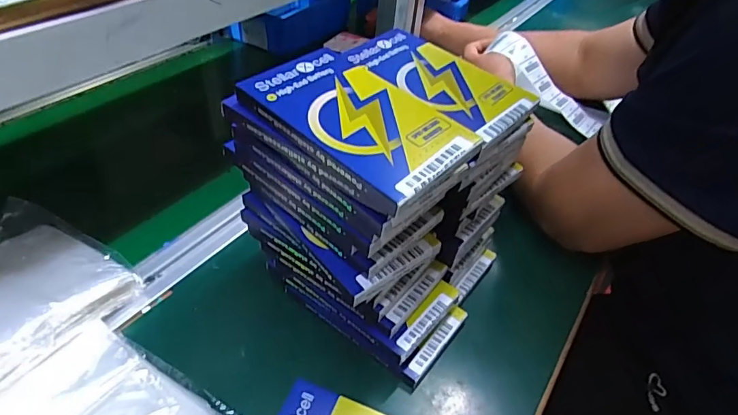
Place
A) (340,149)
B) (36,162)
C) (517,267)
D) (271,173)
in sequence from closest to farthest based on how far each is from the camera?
(340,149) < (271,173) < (517,267) < (36,162)

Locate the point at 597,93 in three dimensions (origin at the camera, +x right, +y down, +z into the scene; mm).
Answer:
(314, -157, 650)

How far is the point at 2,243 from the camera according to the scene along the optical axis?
0.39m

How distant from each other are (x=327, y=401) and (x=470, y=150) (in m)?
0.20

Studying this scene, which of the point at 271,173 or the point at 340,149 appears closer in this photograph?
the point at 340,149

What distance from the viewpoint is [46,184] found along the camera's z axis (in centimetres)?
70.6

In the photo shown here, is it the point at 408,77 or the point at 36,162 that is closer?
the point at 408,77

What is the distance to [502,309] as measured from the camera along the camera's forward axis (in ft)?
1.92

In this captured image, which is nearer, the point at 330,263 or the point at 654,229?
the point at 330,263

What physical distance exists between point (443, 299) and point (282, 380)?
14.5cm

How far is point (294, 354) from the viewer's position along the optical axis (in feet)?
1.27

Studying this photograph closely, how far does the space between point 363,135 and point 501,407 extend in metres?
0.47

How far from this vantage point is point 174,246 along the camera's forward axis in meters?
0.44

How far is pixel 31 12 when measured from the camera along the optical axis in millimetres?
264

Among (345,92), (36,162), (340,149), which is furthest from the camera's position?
(36,162)

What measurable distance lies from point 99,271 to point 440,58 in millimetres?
314

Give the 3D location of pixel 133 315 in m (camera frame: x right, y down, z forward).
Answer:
(-0.190, 0.087, 0.380)

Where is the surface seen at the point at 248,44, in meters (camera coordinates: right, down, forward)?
(-0.191, -0.259, 0.752)

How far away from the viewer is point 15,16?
0.851ft

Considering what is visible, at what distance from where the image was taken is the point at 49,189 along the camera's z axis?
0.71m

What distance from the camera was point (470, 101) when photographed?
12.74 inches

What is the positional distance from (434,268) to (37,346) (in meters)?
0.28

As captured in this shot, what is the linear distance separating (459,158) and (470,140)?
0.053ft
